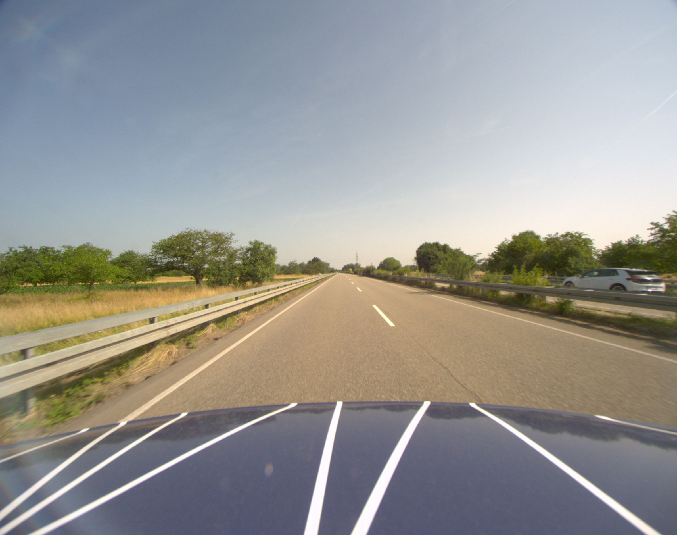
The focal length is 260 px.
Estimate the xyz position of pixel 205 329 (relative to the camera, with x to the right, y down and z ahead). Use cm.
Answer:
(-357, 168, 693)

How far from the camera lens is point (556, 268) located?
33.8 m

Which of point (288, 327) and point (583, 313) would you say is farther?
point (583, 313)

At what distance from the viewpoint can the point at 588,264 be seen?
95.3 feet

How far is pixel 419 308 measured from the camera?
10492 millimetres

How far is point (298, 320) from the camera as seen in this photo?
29.3 ft

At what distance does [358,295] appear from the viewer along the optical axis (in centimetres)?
1648

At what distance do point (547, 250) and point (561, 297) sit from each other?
1322 inches

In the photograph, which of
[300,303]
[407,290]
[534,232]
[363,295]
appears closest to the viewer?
[300,303]

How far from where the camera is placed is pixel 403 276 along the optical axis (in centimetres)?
2865

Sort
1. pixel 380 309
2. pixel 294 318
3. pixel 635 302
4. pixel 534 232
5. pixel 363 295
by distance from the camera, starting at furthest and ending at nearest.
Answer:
1. pixel 534 232
2. pixel 363 295
3. pixel 380 309
4. pixel 294 318
5. pixel 635 302

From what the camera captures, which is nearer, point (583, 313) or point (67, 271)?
point (583, 313)

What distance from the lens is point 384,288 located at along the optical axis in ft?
70.7

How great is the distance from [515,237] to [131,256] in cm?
7917

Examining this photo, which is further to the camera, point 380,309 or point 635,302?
point 380,309

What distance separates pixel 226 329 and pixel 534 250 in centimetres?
4505

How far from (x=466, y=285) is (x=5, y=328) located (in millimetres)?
20317

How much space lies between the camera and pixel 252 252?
39.9m

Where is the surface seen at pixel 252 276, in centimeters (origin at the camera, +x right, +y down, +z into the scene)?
(-1222, 137, 3670)

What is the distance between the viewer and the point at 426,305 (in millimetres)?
11161

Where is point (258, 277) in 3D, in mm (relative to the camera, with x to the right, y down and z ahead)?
(-10651, 1323, 34445)

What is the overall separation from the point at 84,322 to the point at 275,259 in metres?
26.4

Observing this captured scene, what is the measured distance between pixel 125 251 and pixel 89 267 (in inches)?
1807
